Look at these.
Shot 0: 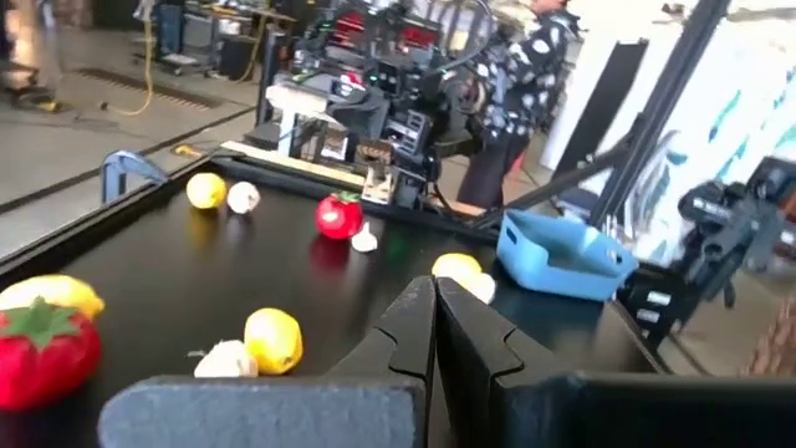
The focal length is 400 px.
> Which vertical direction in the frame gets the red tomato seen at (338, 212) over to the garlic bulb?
Down
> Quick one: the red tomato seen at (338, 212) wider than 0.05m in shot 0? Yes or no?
Yes
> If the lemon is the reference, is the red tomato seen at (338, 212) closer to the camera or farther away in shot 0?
Farther
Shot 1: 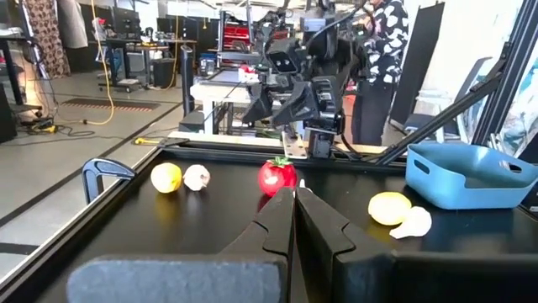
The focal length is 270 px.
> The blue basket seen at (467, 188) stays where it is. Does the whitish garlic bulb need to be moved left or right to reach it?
Right
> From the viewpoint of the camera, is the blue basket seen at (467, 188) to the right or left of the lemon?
Right
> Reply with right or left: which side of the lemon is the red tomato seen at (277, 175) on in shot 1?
Right
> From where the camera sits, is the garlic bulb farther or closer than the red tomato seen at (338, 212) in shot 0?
Closer
